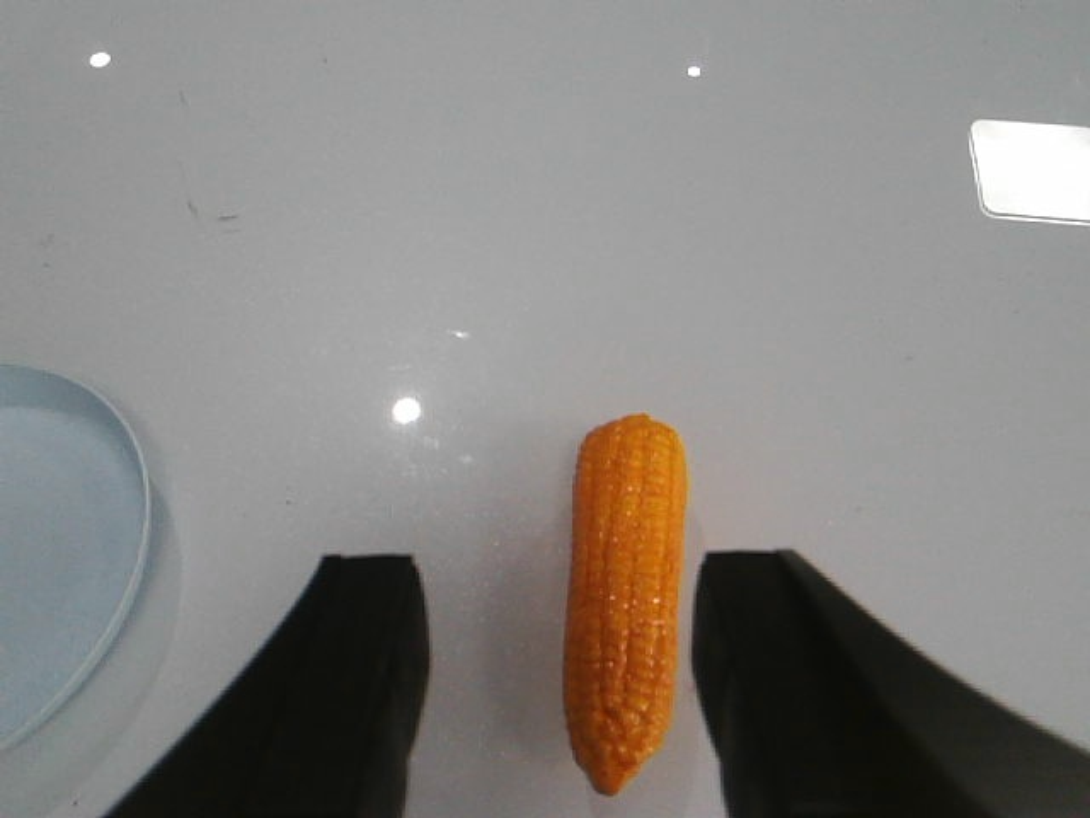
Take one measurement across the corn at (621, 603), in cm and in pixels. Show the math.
Physical size: about 3.8 cm
Endpoints: (567, 601), (676, 606)
Size in pixels = sqrt((676 - 567)^2 + (606 - 601)^2) = 109 px
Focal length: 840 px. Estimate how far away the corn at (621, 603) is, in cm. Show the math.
Distance from the camera = focal length * physical size / size in pixels = 840 * 3.8 / 109 = 29.3 cm
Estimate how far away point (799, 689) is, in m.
0.088
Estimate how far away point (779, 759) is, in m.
0.080
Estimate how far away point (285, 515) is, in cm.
35.5
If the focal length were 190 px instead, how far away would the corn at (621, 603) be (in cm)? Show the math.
Distance from the camera = focal length * physical size / size in pixels = 190 * 3.8 / 109 = 6.6 cm
